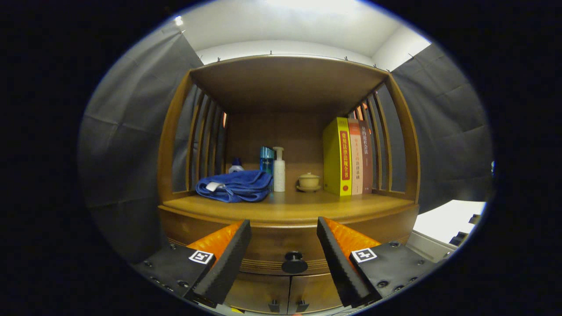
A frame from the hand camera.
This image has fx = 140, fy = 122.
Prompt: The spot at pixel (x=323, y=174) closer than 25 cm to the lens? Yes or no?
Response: no

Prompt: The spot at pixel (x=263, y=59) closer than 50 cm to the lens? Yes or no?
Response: yes

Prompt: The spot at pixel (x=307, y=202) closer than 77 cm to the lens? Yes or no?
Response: yes

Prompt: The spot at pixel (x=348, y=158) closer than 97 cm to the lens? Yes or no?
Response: yes

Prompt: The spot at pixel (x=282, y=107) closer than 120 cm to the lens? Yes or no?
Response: yes

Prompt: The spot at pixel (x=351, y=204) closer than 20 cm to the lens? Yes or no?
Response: no

